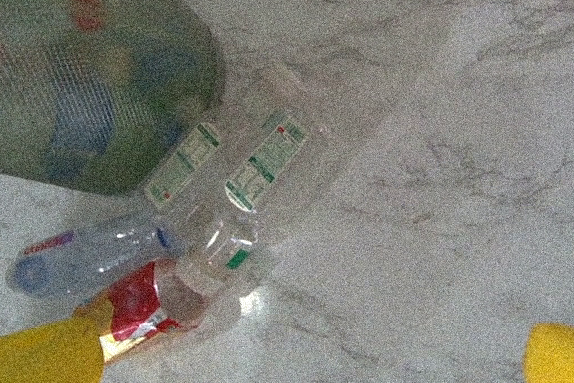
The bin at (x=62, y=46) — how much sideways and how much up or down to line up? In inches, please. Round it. 6 inches to the left, 1 inch up
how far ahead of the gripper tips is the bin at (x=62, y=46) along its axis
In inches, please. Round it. 8 inches
